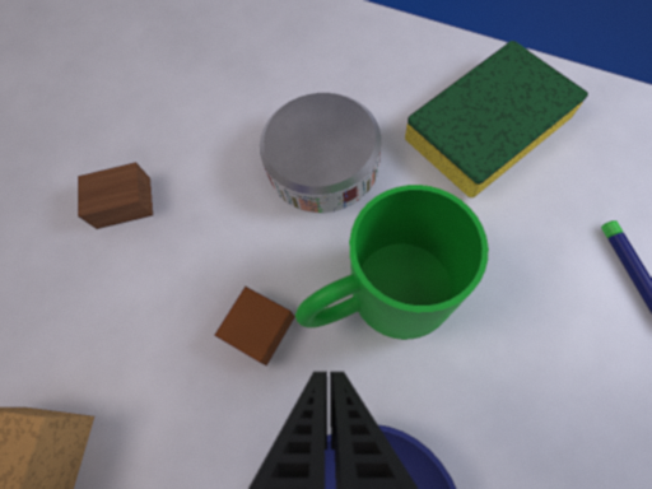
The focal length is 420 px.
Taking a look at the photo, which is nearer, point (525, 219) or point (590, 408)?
point (590, 408)

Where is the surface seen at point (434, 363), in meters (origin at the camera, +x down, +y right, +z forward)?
(0.074, 0.067, 0.258)

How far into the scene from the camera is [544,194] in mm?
294

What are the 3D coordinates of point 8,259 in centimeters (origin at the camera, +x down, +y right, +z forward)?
(1.1, -23.5, 30.8)

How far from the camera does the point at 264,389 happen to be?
0.260 m

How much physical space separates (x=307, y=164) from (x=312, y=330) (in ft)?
0.359

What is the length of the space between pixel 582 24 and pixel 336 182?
1.326 metres

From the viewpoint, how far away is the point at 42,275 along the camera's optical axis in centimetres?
30.1

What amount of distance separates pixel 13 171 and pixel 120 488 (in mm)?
260

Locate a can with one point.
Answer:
(321, 152)

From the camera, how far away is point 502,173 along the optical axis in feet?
0.976

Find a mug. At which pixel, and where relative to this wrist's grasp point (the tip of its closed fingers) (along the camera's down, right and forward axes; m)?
(405,264), offset (-0.045, 0.052, 0.115)

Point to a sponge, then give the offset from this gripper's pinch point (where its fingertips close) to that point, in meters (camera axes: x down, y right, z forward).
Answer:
[493, 117], offset (-0.147, 0.116, 0.127)

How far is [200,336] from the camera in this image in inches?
10.83

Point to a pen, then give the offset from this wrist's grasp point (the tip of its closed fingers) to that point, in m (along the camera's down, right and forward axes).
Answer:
[629,260], offset (-0.048, 0.191, 0.100)

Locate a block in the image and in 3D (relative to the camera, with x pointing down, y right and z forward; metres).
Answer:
(255,325), at (0.050, -0.043, 0.255)

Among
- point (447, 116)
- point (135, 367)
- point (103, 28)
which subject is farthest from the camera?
point (103, 28)

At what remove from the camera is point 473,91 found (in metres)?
0.300

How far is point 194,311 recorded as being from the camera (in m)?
0.282

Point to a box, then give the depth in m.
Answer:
[41, 447], 0.218 m

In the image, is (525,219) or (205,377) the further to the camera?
(525,219)

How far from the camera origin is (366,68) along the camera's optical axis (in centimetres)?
34.9

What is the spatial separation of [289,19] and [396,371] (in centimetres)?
31.6
